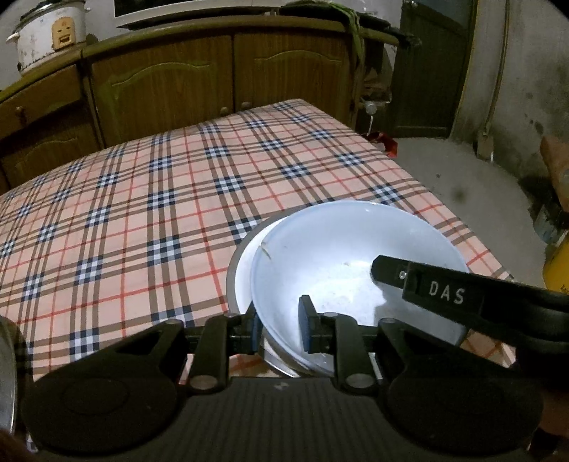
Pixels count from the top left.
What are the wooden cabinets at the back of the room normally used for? They are normally used for storing household items.
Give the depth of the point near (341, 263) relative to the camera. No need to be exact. 190 millimeters.
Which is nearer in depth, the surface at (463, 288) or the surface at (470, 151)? The surface at (463, 288).
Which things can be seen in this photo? White round dishes, a black gripper, a checked tablecloth, wooden cabinets and a concrete floor are in view.
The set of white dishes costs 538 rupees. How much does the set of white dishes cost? 538 rupees
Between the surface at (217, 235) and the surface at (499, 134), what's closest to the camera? The surface at (217, 235).
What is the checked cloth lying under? The checked cloth is under the white round dishes.
